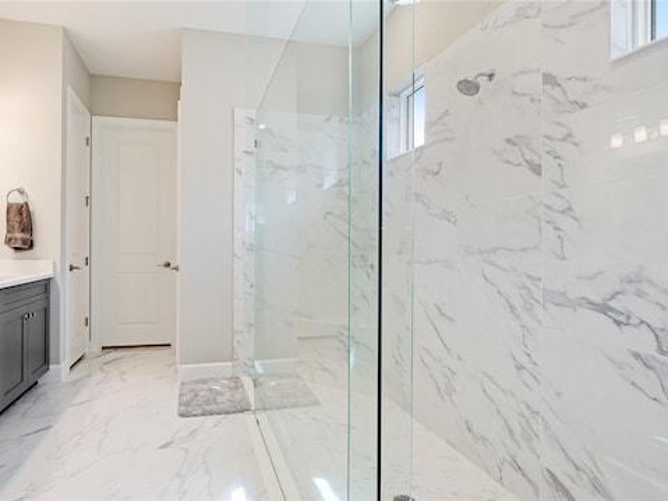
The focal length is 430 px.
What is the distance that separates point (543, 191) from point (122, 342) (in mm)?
3836

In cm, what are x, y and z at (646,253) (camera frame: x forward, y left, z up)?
(132, -88, -1)

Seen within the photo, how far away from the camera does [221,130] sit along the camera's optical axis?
3.25 meters

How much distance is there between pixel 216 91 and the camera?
128 inches

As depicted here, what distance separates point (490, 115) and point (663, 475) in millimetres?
1398

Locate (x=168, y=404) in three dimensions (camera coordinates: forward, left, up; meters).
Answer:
(2.63, 1.07, -0.98)

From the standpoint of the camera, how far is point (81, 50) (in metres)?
3.37

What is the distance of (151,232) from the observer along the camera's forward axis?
405 cm

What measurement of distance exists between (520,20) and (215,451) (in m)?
2.31

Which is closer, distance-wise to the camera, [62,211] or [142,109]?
[62,211]

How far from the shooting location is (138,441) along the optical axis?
209 centimetres

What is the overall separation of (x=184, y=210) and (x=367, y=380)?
2508mm

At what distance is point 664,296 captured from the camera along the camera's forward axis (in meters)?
1.26

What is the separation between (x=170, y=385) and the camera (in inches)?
117

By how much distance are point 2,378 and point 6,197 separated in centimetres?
140

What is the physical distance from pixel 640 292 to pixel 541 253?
1.25 feet

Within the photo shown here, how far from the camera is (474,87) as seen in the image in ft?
6.64

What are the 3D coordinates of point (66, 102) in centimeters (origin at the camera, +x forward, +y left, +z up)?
(307, 206, 114)

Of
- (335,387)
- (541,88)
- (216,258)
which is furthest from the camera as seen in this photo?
(216,258)

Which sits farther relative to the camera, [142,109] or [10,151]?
[142,109]

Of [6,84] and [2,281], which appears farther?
[6,84]

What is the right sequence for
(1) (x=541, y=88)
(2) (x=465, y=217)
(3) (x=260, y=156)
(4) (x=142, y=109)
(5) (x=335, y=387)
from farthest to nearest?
(4) (x=142, y=109), (3) (x=260, y=156), (2) (x=465, y=217), (1) (x=541, y=88), (5) (x=335, y=387)

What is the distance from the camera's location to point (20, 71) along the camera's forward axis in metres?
2.89
